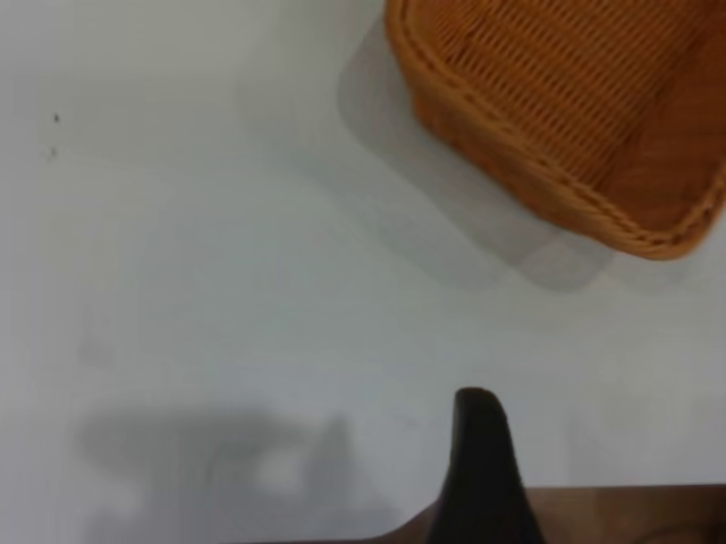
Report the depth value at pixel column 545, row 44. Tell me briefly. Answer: Roughly 45.2 cm.
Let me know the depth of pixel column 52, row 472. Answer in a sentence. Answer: I'd say 35.2 cm.
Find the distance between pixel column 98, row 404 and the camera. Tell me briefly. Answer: Depth: 36.2 cm.
